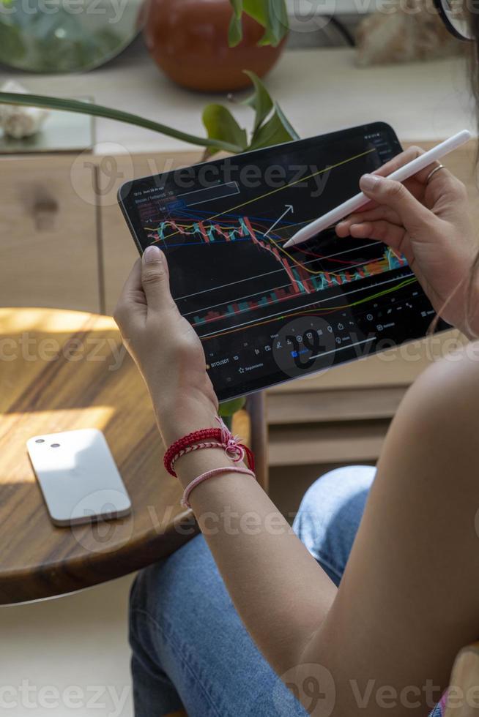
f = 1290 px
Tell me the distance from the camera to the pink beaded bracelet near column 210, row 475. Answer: 37.3 in
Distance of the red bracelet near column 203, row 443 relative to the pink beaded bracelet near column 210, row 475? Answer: 1.2 in
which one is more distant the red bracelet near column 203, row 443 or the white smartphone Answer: The white smartphone
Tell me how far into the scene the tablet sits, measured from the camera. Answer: 43.4 in
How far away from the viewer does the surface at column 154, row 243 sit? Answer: 42.5 in
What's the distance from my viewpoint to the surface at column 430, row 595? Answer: 32.0 in
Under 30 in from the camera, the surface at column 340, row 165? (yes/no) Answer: No
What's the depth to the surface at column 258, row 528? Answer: 36.6 in
